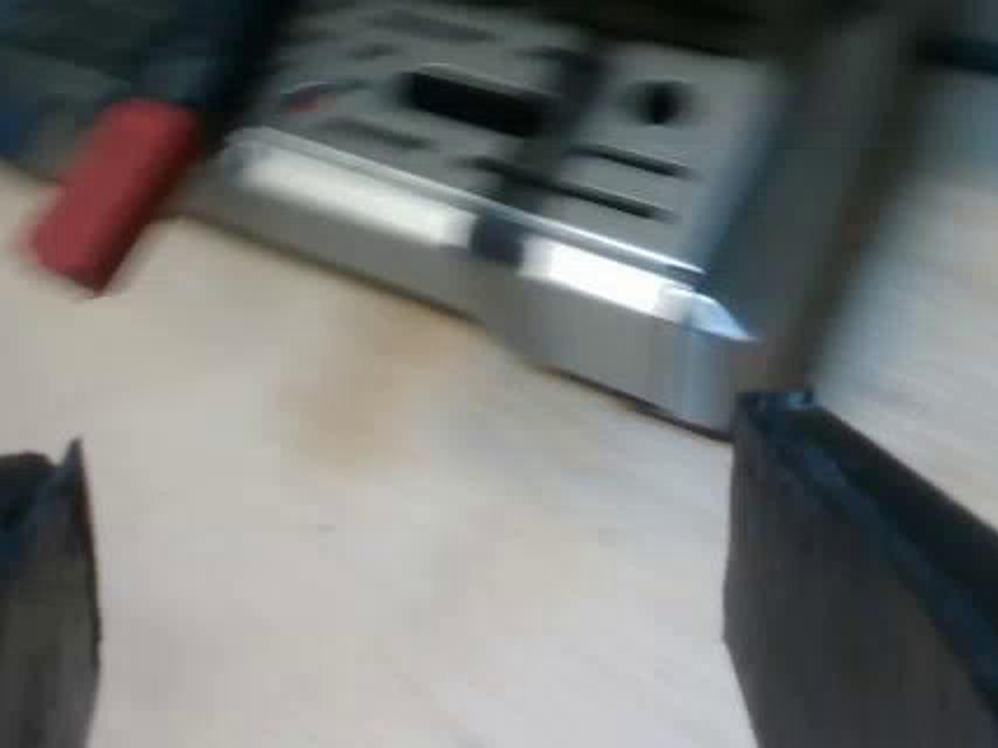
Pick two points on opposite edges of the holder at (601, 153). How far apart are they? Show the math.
Real size ≈ 19.5 cm
Opposite edges: (296, 15), (853, 242)
Size in the image = √((853 - 296)² + (242 - 15)²) = 601 px
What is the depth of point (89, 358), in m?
0.49
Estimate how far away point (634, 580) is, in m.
0.40
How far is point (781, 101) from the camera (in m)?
0.41
